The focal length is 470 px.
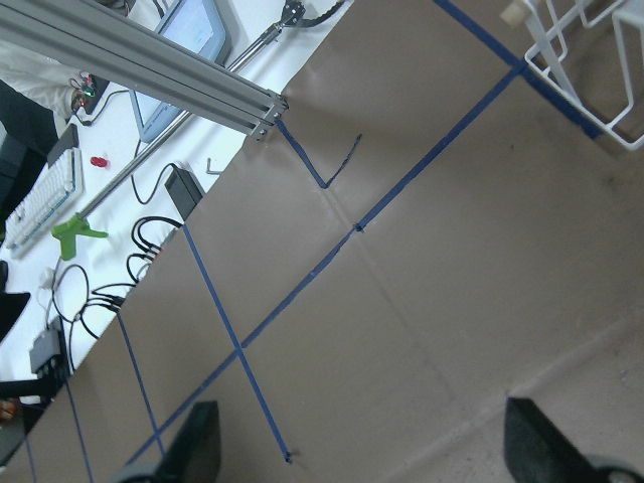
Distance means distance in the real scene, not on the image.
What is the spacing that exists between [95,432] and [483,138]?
925mm

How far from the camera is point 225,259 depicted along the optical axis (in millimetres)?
700

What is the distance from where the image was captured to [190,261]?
0.758 m

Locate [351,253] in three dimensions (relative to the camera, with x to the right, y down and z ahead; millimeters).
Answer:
(28, 17, 548)

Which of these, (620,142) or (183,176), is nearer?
(620,142)

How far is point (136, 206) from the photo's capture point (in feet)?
3.362

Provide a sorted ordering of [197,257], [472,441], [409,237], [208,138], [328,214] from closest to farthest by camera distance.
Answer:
1. [472,441]
2. [409,237]
3. [328,214]
4. [197,257]
5. [208,138]

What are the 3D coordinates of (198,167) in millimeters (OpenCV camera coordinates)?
(-246, -135, 886)

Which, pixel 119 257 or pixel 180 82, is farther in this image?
pixel 119 257

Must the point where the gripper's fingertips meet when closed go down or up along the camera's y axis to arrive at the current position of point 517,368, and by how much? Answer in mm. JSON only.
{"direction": "down", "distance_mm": 57}

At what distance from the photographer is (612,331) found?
0.375m

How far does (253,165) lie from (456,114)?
311 mm

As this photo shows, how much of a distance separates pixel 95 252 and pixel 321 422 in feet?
2.719

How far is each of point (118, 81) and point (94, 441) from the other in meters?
0.773

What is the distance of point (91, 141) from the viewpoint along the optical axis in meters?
1.204

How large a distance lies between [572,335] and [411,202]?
0.658 feet

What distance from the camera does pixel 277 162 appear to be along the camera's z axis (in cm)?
64.2

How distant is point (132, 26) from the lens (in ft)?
1.519

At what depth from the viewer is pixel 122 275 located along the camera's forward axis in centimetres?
104.7

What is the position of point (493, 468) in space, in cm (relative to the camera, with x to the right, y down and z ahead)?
(15.3, 21.2, 42.8)

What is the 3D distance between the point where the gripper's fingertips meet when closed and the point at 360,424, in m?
0.395

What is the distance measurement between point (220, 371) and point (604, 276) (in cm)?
52.0

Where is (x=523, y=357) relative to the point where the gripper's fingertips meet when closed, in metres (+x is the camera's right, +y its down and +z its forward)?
(0.165, 0.047, 0.258)

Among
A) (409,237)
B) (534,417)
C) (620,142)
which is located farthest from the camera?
(409,237)

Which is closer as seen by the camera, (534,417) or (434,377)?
(534,417)

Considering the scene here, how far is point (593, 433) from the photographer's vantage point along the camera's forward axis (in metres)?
0.378

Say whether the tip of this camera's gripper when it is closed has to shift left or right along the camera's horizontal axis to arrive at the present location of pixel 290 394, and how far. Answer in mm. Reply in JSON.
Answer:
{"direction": "left", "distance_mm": 59}
